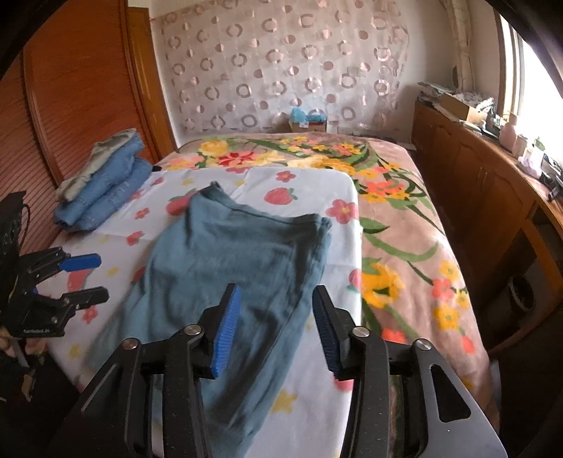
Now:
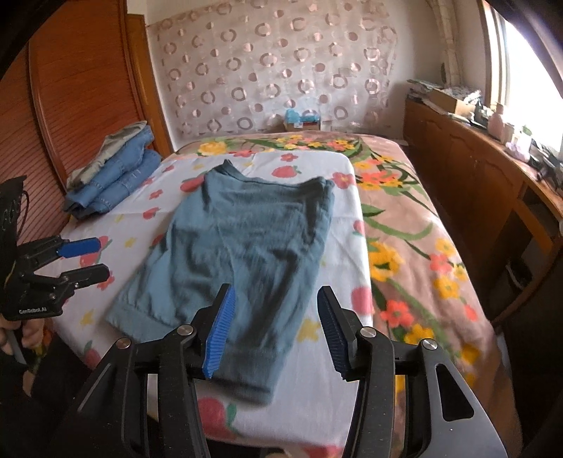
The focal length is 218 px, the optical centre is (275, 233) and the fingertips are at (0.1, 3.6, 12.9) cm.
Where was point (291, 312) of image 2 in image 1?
[264, 390]
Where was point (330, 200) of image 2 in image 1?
[325, 246]
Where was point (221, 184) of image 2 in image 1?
[206, 212]
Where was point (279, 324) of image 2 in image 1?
[249, 405]
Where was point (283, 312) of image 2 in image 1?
[254, 393]
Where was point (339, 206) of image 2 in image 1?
[335, 248]
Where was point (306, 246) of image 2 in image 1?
[290, 308]
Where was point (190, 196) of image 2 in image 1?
[173, 224]
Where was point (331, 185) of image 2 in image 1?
[327, 227]
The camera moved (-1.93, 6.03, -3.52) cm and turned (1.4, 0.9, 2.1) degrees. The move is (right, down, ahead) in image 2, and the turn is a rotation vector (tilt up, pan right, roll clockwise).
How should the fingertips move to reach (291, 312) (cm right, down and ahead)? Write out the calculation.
In image 1: (264, 390)
Lens distortion: too large to triangulate
Depth by eye ≈ 16.5 cm
Right of the camera ≈ 1.3 cm
Down from the camera ≈ 6.3 cm
From the fingertips = (right, down, depth) − fingertips = (1.3, 6.3, 16.5) − (0.1, 3.6, 12.9) = (1.2, 2.7, 3.6) cm
Would the fingertips close on that exact spot? no
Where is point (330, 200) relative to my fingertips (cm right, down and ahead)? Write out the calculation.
In image 1: (325, 246)
Lens distortion: small
With the camera's turn undone = (325, 246) rotated by (-1.4, -0.9, -2.1) degrees = (322, 250)
Disparity in y = 250 − 200 = 50 px
Pixels from centre = 250 − 233 = 17 px
Depth = (focal length × move down − pixels from centre × move ahead) / disparity = (218 × 6.03 − 17 × (-3.52)) / 50 = (1314.54 − (-59.84)) / 50 = 1374.38 / 50 = 27.5 cm
Right of the camera ≈ 7.2 cm
Down from the camera ≈ -4.2 cm
From the fingertips = (right, down, depth) − fingertips = (7.2, -4.2, 27.5) − (0.1, 3.6, 12.9) = (7.1, -7.8, 14.6) cm
Would the fingertips close on that exact spot? no
